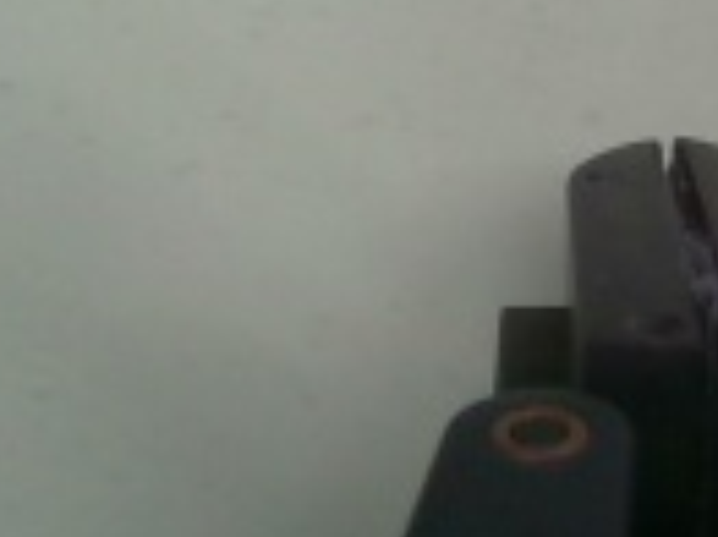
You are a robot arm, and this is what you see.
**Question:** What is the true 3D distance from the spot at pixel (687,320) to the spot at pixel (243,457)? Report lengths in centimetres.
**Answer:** approx 5.8 centimetres

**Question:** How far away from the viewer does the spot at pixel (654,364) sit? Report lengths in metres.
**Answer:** Looks like 0.071 metres.

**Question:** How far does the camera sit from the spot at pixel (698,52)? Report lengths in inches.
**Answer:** 4.5 inches from the camera.

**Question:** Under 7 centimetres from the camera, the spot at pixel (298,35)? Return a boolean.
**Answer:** False

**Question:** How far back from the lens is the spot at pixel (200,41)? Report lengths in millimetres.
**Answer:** Roughly 126 millimetres.

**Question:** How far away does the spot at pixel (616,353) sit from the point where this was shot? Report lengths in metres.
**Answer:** Close to 0.071 metres.

